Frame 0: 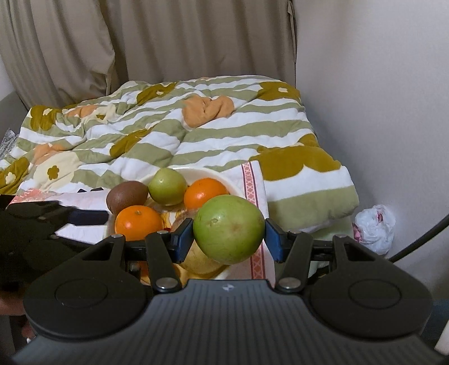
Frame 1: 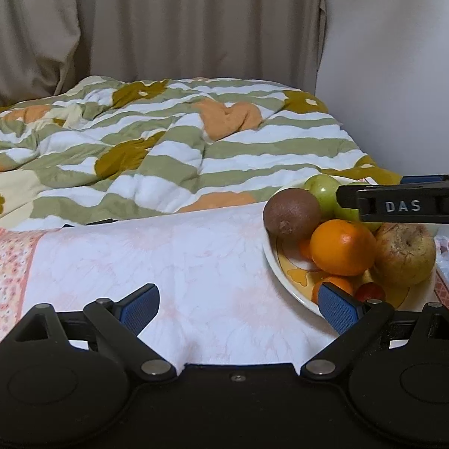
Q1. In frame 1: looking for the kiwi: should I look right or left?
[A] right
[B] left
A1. A

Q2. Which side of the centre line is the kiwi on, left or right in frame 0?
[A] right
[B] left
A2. B

